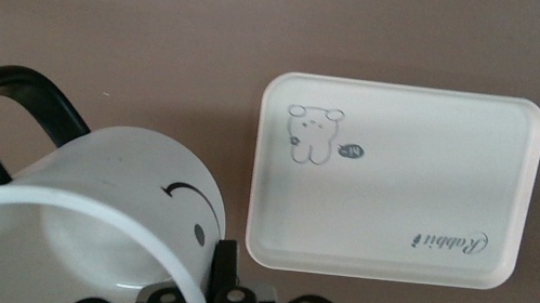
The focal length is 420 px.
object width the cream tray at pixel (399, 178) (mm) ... 311
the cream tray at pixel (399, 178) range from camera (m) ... 0.462
